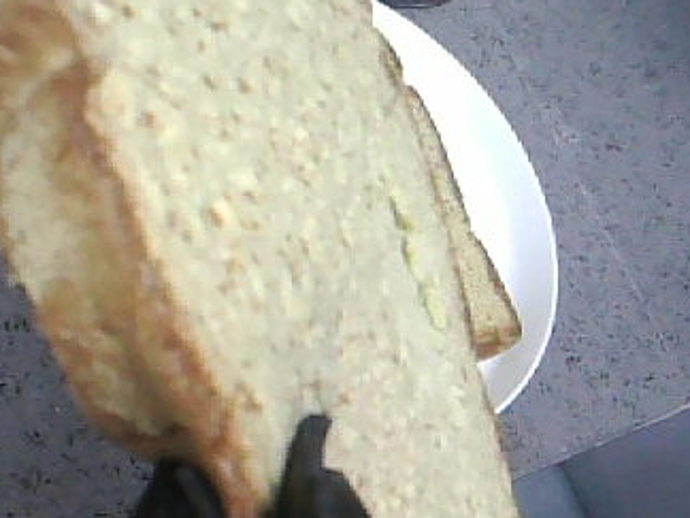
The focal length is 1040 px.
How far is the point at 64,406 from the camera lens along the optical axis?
0.964 feet

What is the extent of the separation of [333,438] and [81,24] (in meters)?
0.059

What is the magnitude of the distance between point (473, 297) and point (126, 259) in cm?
26.2

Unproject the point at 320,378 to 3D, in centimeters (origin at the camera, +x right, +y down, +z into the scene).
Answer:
(-0.3, 1.5, 13.1)

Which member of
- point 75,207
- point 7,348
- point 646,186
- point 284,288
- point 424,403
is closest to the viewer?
point 75,207

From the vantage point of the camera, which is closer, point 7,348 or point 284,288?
point 284,288

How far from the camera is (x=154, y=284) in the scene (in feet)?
0.341

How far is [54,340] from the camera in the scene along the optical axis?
0.109 meters

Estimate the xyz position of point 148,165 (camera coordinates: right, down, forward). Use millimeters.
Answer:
(-20, -10, 107)

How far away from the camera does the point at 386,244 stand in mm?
159

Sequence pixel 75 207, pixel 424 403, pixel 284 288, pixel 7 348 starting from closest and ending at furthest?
pixel 75 207 < pixel 284 288 < pixel 424 403 < pixel 7 348

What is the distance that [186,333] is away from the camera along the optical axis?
106 millimetres

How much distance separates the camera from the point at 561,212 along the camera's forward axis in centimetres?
44.0

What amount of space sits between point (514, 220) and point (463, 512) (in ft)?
0.811

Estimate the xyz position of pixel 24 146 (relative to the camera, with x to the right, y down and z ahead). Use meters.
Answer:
(-0.033, -0.012, 0.106)

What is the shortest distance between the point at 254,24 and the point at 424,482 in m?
0.070

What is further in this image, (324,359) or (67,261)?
(324,359)

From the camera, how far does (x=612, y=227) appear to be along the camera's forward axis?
452 mm

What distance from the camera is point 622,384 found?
411mm

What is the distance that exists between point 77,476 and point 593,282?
23.1cm

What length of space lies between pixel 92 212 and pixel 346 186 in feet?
0.174

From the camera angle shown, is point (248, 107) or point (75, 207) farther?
point (248, 107)

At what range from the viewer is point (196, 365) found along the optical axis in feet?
0.348
